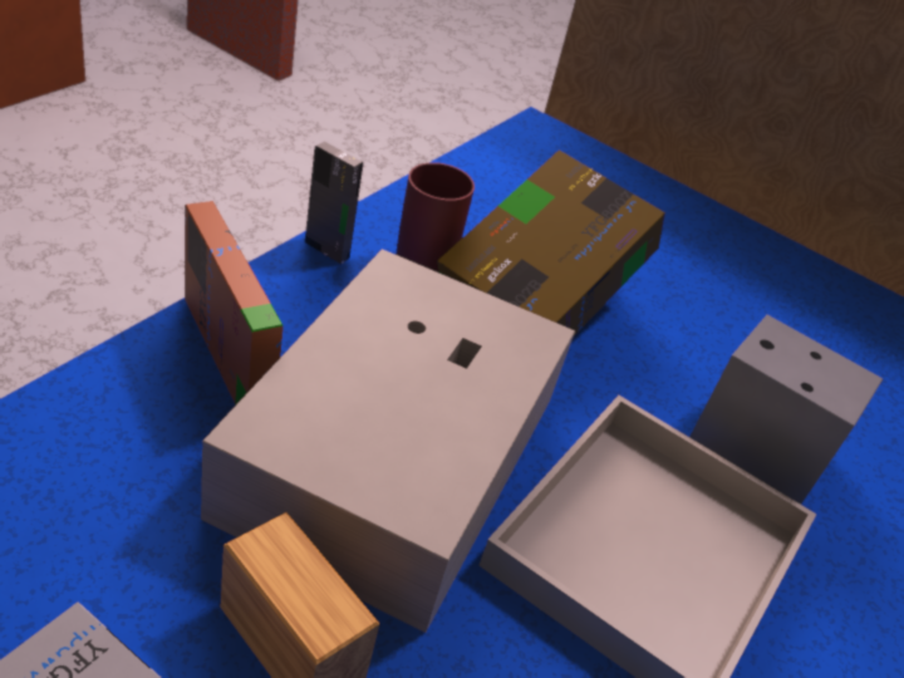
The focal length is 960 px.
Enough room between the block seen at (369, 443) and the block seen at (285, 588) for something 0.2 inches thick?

yes

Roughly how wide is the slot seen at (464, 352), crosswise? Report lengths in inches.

~0.5 inches

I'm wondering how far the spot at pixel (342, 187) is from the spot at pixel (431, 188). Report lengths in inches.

~2.7 inches

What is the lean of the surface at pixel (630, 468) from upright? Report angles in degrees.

~90°

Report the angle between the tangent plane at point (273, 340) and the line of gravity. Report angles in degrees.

~0°

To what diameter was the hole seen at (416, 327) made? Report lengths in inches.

~0.5 inches

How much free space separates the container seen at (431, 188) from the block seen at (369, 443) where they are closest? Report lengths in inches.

~2.2 inches

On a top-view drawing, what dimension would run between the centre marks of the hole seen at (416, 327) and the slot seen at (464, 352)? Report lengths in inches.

~1.3 inches

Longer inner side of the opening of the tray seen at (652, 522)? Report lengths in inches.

~5.8 inches

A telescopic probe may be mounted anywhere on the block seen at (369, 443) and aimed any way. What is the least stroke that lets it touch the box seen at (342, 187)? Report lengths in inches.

~2.5 inches

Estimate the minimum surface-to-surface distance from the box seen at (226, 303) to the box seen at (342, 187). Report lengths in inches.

~3.6 inches

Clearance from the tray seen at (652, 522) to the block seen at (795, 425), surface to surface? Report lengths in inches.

~1.0 inches

